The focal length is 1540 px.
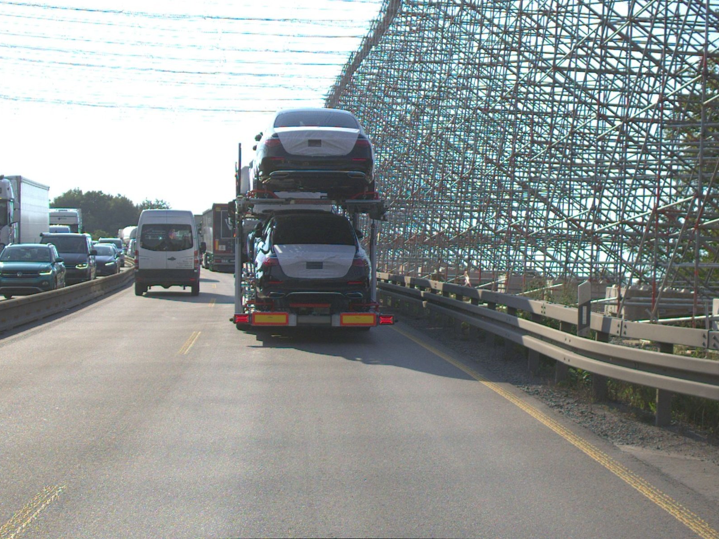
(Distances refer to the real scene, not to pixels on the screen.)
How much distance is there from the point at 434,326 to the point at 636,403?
1432cm

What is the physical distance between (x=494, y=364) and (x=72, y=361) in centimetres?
556

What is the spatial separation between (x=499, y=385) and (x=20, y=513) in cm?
938

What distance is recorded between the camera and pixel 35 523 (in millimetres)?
8414

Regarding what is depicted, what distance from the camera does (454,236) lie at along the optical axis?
61.3 meters

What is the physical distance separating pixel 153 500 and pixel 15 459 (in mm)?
1986

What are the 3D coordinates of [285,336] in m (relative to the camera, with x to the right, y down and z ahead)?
(-1.26, 1.12, 26.12)

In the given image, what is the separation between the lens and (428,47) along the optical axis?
72.1m

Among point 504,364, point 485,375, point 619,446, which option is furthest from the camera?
point 504,364

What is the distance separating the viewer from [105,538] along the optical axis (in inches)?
315

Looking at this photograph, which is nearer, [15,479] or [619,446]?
[15,479]

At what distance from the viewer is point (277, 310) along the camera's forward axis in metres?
24.8

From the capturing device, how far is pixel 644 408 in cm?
1427

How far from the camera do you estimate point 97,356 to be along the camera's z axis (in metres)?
20.7

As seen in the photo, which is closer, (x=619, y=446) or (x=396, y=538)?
(x=396, y=538)

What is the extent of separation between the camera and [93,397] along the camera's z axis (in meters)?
15.3

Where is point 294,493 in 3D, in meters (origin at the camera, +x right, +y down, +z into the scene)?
(-0.41, 1.39, 9.64)

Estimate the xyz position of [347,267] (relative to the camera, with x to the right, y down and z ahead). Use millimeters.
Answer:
(-191, -27, 23649)

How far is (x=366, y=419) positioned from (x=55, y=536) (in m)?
5.99

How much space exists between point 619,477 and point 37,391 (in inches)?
288

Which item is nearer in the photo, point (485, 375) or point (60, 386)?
point (60, 386)

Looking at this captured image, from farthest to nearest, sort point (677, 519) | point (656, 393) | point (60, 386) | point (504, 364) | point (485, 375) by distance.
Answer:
1. point (504, 364)
2. point (485, 375)
3. point (60, 386)
4. point (656, 393)
5. point (677, 519)

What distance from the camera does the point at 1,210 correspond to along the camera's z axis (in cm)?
5448
